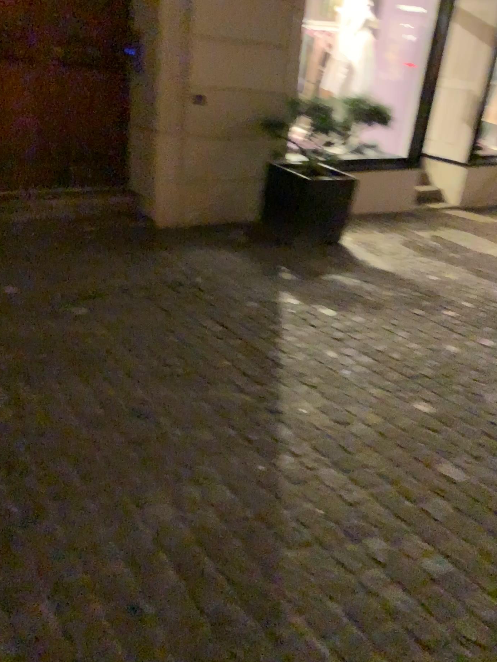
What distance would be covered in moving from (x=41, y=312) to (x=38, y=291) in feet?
1.13

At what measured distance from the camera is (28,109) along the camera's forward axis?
4610mm

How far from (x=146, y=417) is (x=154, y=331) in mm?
882

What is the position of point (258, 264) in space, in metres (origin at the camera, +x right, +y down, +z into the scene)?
(0.08, -0.53, 4.53)

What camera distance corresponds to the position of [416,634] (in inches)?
58.0

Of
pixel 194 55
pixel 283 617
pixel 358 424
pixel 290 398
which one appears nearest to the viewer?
pixel 283 617

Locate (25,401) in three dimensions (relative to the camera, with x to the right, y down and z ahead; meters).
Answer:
(-0.93, 0.29, 2.38)

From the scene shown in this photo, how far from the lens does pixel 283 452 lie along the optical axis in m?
2.18

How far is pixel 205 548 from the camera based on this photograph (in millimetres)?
1689

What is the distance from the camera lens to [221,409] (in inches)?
96.0

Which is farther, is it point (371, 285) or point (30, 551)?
point (371, 285)

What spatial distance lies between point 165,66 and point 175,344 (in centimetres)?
267

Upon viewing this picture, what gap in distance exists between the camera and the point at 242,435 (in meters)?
2.26

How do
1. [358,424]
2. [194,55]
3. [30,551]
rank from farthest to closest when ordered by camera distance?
1. [194,55]
2. [358,424]
3. [30,551]

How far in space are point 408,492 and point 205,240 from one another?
339cm

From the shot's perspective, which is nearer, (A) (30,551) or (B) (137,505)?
(A) (30,551)

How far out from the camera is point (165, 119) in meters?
4.68

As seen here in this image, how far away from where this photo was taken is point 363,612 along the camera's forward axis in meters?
1.52

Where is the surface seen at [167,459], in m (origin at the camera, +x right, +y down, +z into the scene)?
(-0.29, 0.47, 2.07)

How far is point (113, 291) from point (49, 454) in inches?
68.7

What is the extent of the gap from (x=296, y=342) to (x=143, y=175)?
101 inches

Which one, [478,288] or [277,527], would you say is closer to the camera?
[277,527]

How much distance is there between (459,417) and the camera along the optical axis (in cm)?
254
